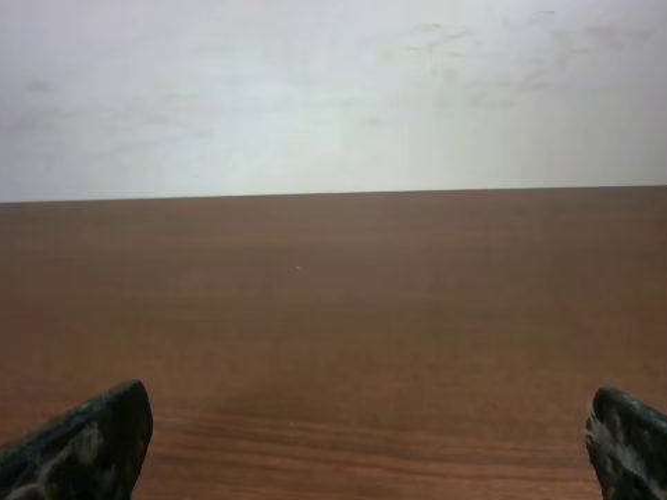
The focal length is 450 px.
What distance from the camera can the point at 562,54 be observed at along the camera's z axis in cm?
49.8

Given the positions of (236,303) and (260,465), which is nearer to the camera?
(260,465)

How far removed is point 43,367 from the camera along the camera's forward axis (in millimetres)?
397

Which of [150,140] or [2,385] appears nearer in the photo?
[2,385]

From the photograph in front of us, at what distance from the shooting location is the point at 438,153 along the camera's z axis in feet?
1.927

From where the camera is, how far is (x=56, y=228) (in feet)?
2.159

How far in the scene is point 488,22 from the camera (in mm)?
498

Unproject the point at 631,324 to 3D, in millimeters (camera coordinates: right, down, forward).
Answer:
(241, 60, 343)

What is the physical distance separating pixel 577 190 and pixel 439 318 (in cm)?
32.2

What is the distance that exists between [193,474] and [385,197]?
42.0 cm

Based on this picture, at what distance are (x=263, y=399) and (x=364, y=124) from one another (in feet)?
1.267

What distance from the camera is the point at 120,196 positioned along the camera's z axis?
72.3 centimetres

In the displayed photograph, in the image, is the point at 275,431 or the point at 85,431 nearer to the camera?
the point at 85,431

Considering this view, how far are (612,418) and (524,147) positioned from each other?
1.773ft

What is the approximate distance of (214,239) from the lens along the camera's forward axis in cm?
56.8

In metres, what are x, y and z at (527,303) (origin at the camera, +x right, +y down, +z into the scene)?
(0.171, 0.047, 0.383)

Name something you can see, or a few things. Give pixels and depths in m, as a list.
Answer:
- pale wall [348, 84]: 0.567 m

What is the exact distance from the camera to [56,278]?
0.528m
